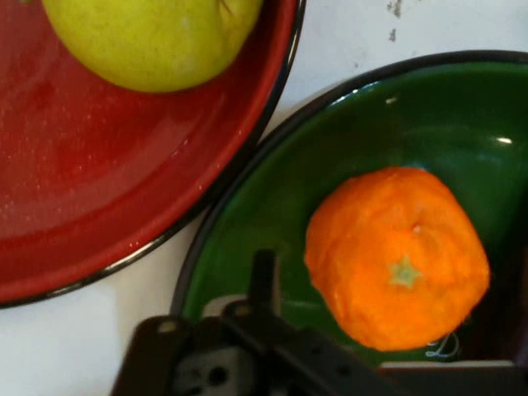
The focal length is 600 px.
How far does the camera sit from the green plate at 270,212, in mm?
229 millimetres
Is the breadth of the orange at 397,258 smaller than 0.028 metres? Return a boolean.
false
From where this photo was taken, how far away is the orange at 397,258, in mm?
192 millimetres
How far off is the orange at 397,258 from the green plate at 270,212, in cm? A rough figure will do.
6 centimetres
